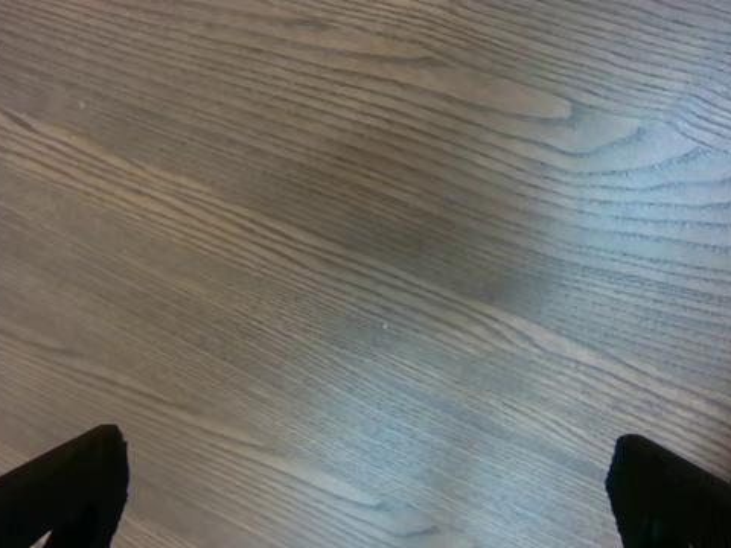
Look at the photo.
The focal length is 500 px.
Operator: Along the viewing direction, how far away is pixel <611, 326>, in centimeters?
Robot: 28.3 cm
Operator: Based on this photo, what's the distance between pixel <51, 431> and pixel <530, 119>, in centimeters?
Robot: 44.4 cm
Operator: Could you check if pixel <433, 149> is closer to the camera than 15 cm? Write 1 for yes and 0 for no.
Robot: 0
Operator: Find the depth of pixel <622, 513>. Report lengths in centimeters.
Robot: 9.0 cm
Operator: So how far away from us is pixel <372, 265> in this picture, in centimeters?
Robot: 31.3 cm
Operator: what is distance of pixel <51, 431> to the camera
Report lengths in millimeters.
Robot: 418 mm
